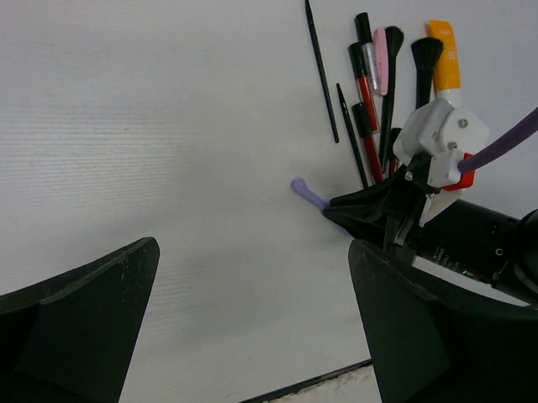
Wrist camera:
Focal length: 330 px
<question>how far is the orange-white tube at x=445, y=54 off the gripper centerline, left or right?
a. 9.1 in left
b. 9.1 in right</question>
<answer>b.</answer>
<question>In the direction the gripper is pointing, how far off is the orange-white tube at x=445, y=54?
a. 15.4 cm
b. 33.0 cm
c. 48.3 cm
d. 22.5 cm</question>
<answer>b.</answer>
